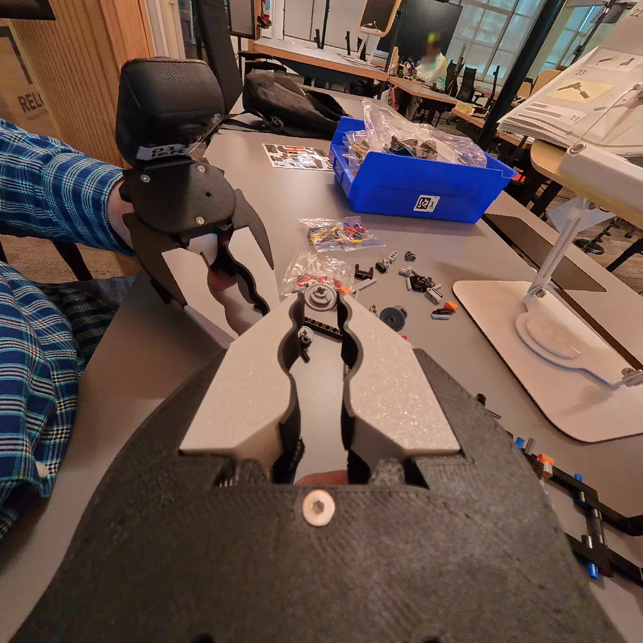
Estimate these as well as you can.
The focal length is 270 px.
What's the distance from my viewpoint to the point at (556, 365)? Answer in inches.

12.0

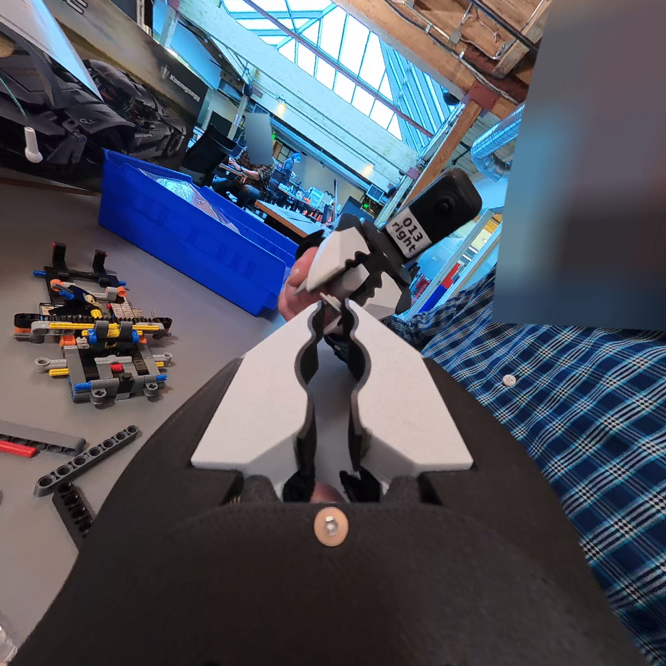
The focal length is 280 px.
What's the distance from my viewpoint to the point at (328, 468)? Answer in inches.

10.6

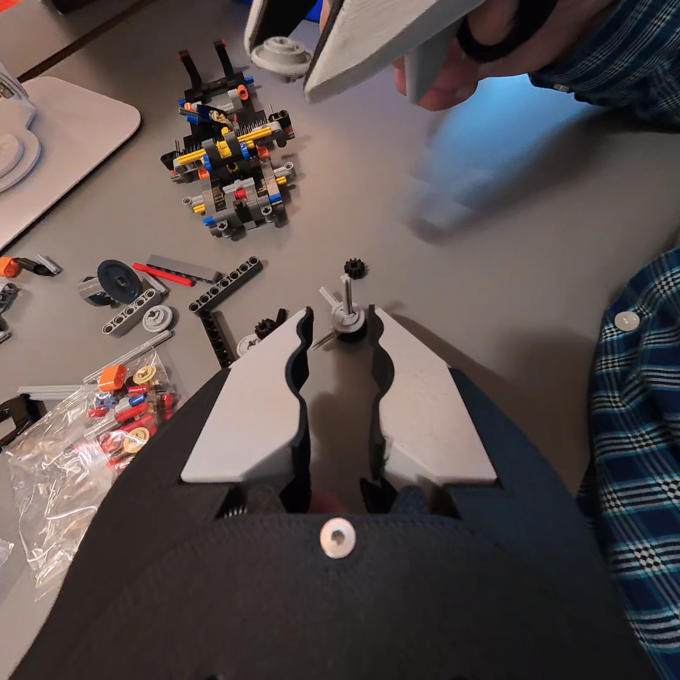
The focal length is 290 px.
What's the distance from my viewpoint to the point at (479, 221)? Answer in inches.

7.8

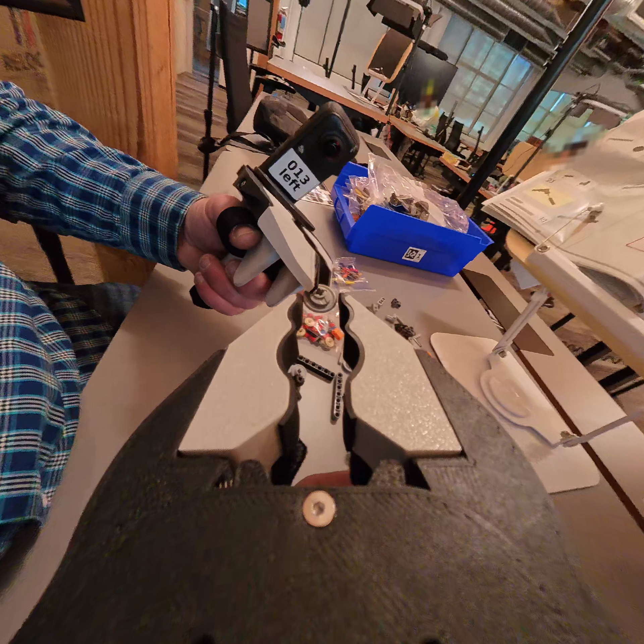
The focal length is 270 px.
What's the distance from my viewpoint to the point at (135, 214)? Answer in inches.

10.1

